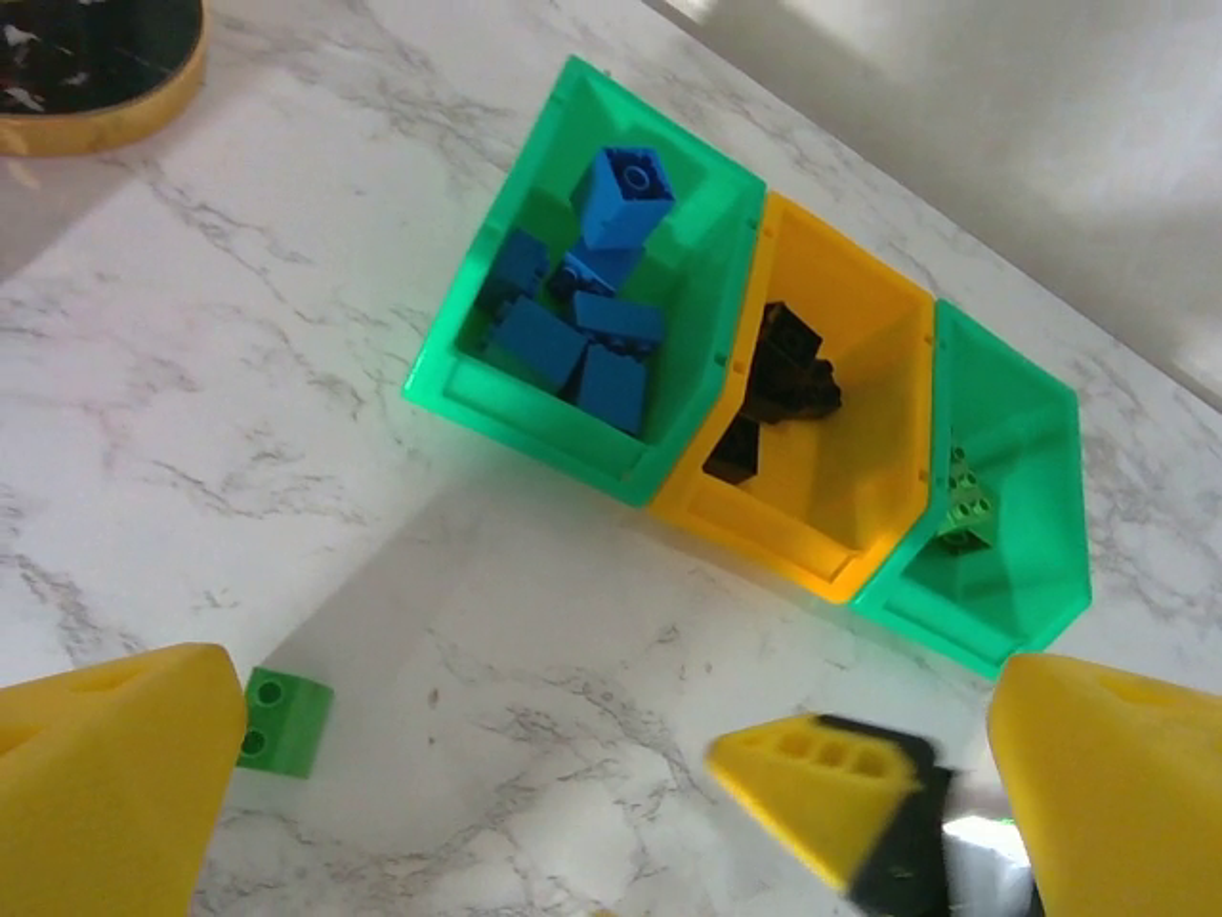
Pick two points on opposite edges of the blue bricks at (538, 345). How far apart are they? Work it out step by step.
Physical size ≈ 3.9 cm
Opposite edges: (500, 322), (574, 367)
Size in pixels = √((574 - 500)² + (367 - 322)²) = 87 px
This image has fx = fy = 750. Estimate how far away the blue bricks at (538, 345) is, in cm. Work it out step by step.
Distance from the camera = focal length · physical size / size in pixels = 750 · 3.9 / 87 = 33.6 cm
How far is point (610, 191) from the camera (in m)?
0.347
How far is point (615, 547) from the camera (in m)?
0.366
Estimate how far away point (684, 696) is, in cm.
35.4
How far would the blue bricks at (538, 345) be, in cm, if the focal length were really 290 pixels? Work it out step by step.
Distance from the camera = focal length · physical size / size in pixels = 290 · 3.9 / 87 = 13.0 cm
